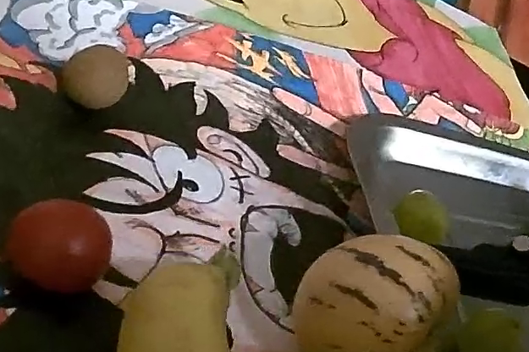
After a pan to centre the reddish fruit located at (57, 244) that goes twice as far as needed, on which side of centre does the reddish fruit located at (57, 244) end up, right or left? right
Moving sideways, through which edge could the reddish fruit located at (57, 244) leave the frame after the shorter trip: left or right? left
